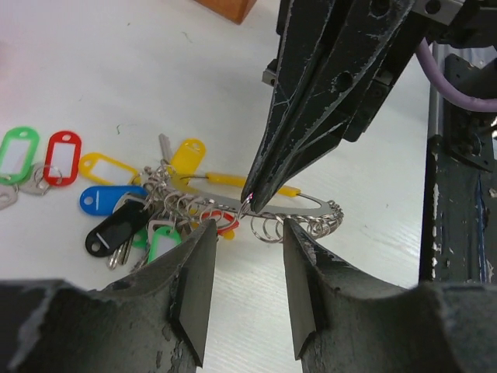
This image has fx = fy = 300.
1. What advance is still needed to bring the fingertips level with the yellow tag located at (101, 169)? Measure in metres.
0.082 m
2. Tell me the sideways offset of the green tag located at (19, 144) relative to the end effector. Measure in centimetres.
left: 17.1 cm
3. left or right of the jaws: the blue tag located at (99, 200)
left
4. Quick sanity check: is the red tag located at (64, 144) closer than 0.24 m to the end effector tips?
yes
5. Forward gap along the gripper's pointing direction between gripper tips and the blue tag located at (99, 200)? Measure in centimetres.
5.4 cm
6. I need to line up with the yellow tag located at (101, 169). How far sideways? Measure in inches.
left: 4.6 in
